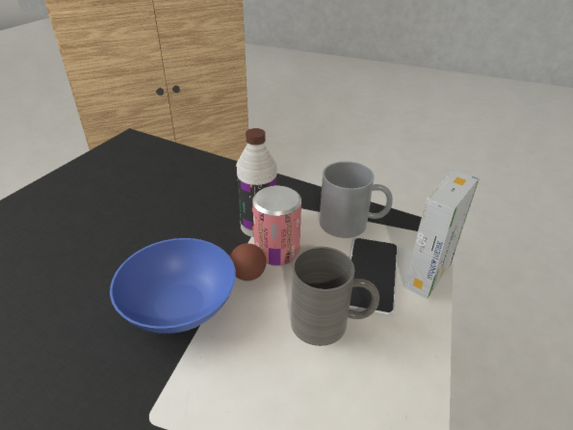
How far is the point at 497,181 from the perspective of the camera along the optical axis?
7.874 ft

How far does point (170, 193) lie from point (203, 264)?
241 mm

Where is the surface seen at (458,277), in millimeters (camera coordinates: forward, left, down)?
(1832, -717, 259)

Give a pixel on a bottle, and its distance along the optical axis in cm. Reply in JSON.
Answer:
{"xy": [253, 175], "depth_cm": 68.4}

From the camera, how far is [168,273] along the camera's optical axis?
2.215ft

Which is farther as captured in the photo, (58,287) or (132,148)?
(132,148)

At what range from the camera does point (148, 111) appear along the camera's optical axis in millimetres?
1688

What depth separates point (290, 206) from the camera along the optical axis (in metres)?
0.649

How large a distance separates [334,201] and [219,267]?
215mm

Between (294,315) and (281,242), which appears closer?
(294,315)

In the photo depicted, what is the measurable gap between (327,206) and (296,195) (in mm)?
89

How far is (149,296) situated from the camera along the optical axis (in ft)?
2.126

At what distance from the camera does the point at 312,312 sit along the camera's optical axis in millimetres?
552

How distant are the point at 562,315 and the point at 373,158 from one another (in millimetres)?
1274

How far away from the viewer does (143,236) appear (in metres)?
0.762

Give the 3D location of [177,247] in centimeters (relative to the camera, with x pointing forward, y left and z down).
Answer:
(67.8, 16.6, 4.9)

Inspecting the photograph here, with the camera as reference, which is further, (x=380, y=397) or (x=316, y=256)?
(x=316, y=256)

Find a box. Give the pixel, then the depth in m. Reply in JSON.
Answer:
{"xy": [439, 231], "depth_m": 0.582}

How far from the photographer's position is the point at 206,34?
161.4cm

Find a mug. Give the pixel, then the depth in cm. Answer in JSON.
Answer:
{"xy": [349, 203], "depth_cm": 71.8}
